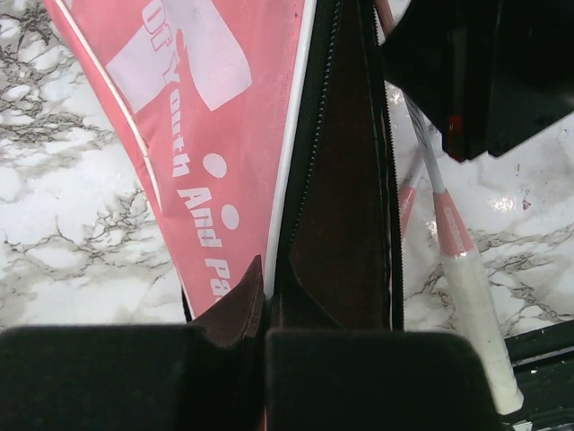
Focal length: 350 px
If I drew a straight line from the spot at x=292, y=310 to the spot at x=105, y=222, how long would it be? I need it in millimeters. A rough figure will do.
roughly 276 mm
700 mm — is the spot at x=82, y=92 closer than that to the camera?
yes
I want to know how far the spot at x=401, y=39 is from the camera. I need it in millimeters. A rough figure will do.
That's 164 mm.
